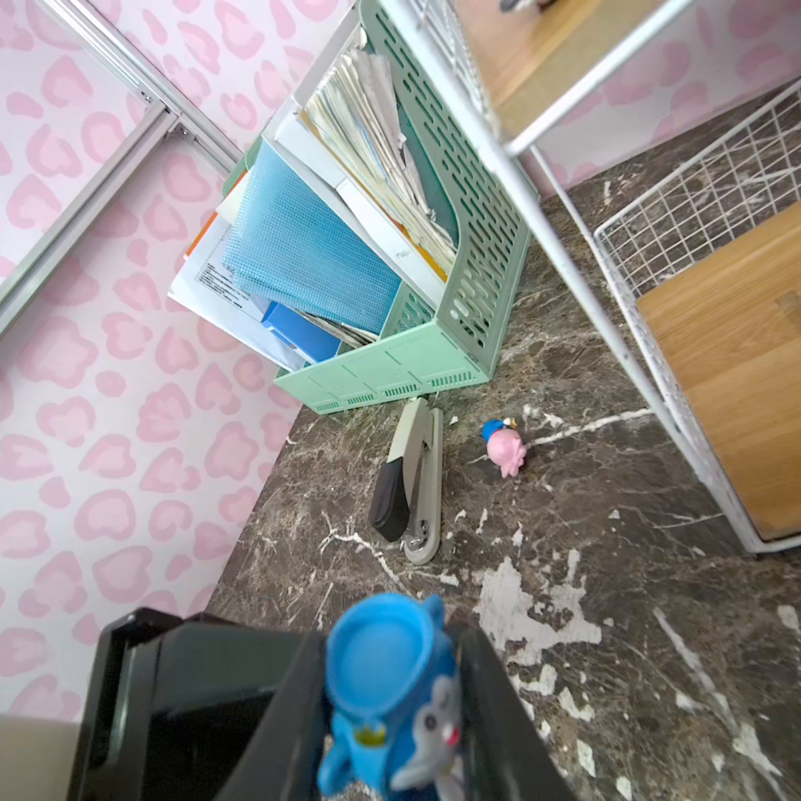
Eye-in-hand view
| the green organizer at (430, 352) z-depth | 43.9 centimetres. |
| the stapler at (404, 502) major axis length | 13.6 centimetres. |
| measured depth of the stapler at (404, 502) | 37.8 centimetres. |
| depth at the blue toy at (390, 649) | 8.6 centimetres. |
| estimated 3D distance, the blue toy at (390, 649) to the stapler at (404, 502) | 29.4 centimetres. |
